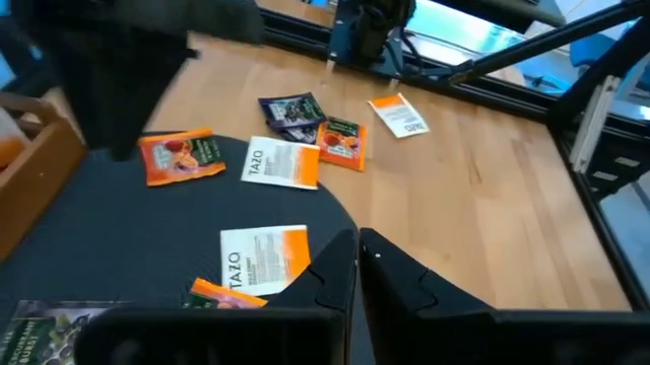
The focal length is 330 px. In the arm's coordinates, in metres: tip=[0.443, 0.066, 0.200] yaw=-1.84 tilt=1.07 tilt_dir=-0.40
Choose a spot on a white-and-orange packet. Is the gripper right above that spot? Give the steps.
White-and-orange packet: at (263, 257)
Going straight down, the gripper lands: below the picture
Offset right in the picture ≈ -0.029 m
Offset up in the picture ≈ 0.093 m
Picture right, in the arm's axes = (cos(yaw), sin(yaw)) = (cos(-1.84), sin(-1.84)) = (-0.266, -0.964)
Picture up, in the arm's axes = (-sin(yaw), cos(yaw)) = (0.964, -0.266)
Move = offset right × picture right + offset up × picture up = -0.029 × (-0.266, -0.964) + 0.093 × (0.964, -0.266) = (0.097, 0.003) m
Goal = tip + move = (0.443, 0.066) + (0.097, 0.003) = (0.540, 0.069) m
Distance to move = √(0.097² + 0.003²) = 0.097 m
Lined up (within 0.02 m)? 0.097 ≥ 0.02, so no
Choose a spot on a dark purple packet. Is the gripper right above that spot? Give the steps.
Dark purple packet: at (293, 112)
Going straight down, the gripper lands: below the picture
Offset right in the picture ≈ -0.017 m
Offset up in the picture ≈ 0.294 m
Picture right, in the arm's axes = (cos(yaw), sin(yaw)) = (cos(-1.84), sin(-1.84)) = (-0.266, -0.964)
Picture up, in the arm's axes = (-sin(yaw), cos(yaw)) = (0.964, -0.266)
Move = offset right × picture right + offset up × picture up = -0.017 × (-0.266, -0.964) + 0.294 × (0.964, -0.266) = (0.288, -0.062) m
Goal = tip + move = (0.443, 0.066) + (0.288, -0.062) = (0.731, 0.004) m
Distance to move = √(0.288² + (-0.062)²) = 0.295 m
Lined up (within 0.02 m)? 0.295 ≥ 0.02, so no
